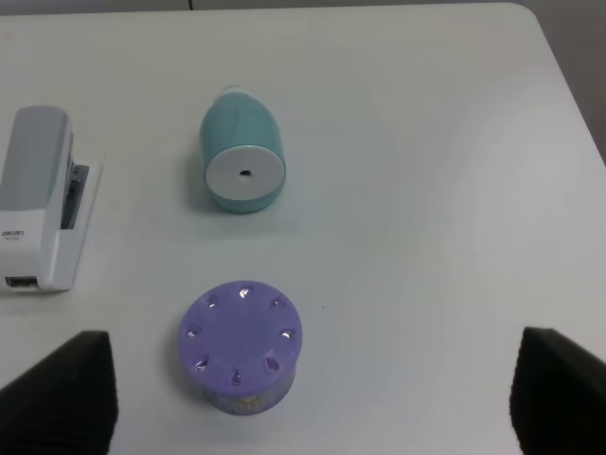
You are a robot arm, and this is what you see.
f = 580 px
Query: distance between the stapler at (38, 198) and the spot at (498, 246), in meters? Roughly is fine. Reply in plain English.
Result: distance from the stapler at (38, 198) to the spot at (498, 246) is roughly 0.35 metres
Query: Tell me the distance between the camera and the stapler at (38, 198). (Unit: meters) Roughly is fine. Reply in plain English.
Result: In this image, the depth of the stapler at (38, 198) is roughly 0.41 metres.
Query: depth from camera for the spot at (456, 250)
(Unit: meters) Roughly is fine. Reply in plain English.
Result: From the viewpoint of this photo, the spot at (456, 250) is 0.46 metres away.
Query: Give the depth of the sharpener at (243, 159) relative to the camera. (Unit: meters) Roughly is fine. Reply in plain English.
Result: The z-distance from the camera to the sharpener at (243, 159) is 0.41 metres.
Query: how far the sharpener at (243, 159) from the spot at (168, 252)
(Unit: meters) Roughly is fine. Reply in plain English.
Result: Between the sharpener at (243, 159) and the spot at (168, 252), the distance is 0.10 metres.
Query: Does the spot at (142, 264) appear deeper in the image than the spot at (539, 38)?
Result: no
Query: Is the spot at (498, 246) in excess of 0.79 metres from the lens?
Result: no
